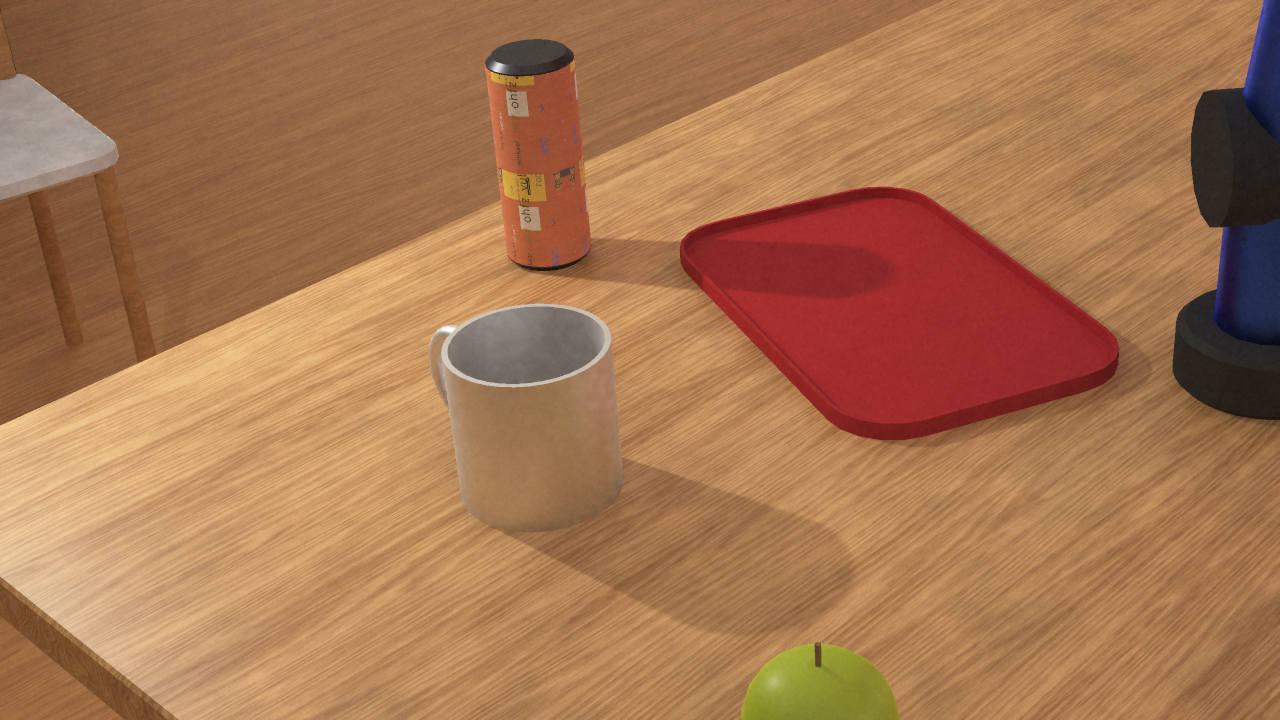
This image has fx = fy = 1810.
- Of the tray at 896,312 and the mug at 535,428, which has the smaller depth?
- Pretty sure it's the mug.
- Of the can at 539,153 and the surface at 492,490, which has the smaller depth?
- Pretty sure it's the surface at 492,490.
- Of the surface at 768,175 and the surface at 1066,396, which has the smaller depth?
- Pretty sure it's the surface at 1066,396.
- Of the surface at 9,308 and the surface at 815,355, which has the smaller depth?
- Pretty sure it's the surface at 815,355.
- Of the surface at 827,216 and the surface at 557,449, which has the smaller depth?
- Pretty sure it's the surface at 557,449.
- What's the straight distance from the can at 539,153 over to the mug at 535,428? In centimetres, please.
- Best guess: 27.8cm.
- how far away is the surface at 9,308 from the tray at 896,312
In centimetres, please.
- roughly 238.1cm
